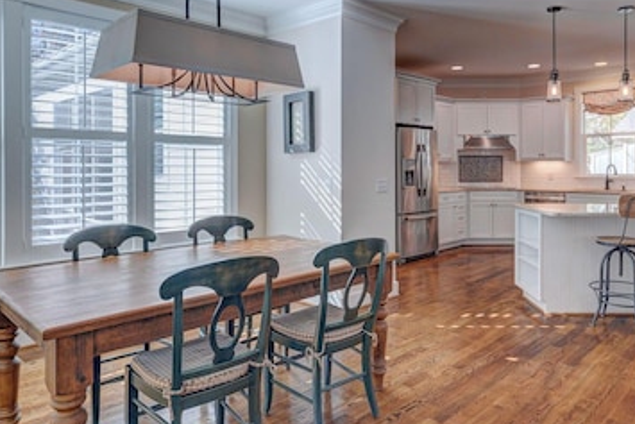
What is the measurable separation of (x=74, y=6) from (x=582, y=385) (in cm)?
430

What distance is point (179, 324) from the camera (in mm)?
1893

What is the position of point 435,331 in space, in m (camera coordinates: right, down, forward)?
(0.92, 0.91, 4.01)

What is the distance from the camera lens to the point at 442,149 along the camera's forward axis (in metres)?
8.00

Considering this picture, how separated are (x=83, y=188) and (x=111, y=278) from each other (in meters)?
1.76

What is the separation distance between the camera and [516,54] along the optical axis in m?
6.37

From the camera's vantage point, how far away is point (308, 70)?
462 centimetres

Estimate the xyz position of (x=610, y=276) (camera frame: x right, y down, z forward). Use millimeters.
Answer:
(2482, 533, 4283)

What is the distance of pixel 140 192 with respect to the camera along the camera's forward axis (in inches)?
169

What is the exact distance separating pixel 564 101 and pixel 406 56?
278cm

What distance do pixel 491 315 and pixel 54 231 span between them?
3.49m

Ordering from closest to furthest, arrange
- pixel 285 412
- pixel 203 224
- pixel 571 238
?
pixel 285 412 → pixel 203 224 → pixel 571 238

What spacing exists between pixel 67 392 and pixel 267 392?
3.91 ft

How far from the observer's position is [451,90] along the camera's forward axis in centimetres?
834

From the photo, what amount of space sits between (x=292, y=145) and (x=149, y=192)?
4.27ft

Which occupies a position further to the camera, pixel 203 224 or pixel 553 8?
pixel 553 8

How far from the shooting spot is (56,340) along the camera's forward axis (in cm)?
181

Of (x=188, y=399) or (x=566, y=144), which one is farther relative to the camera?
(x=566, y=144)

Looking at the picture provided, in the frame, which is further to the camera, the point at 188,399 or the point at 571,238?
the point at 571,238

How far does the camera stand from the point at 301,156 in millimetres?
4741

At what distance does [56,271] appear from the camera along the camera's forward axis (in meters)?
2.68

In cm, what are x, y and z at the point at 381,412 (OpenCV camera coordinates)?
(35, 104, 278)

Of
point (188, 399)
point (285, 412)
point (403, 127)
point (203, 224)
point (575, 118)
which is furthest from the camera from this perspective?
point (575, 118)
